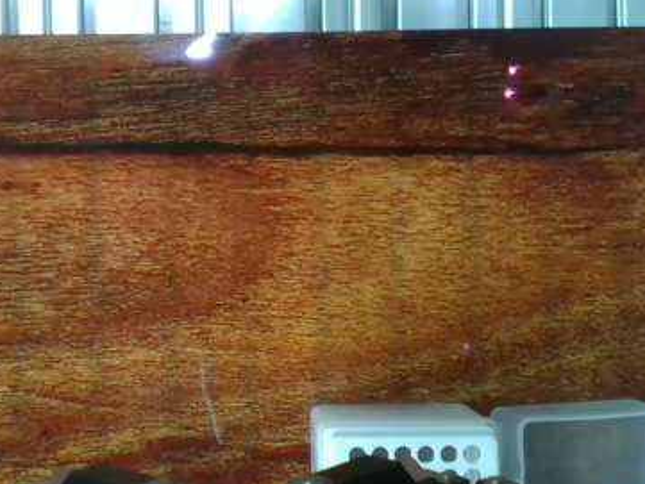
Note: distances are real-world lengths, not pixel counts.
Q: Checking: how far is the spot at (77, 102) from the spot at (404, 134)?
A: 17.4 cm
Q: Could you estimate how far the spot at (506, 218) is from the camera?
A: 44.1 cm
Q: I want to know how far the spot at (24, 270) is from the spot at (506, 218).
A: 25.7 cm
Q: How much distance lies between the spot at (354, 359) and the spot at (15, 118), point to point?
A: 22.0 cm
